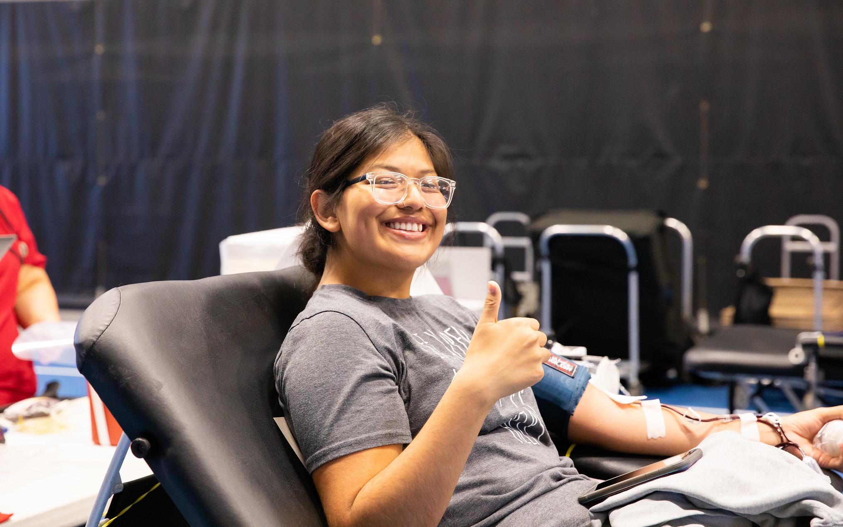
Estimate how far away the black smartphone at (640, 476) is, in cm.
104.3
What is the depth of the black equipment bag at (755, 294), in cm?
375.8
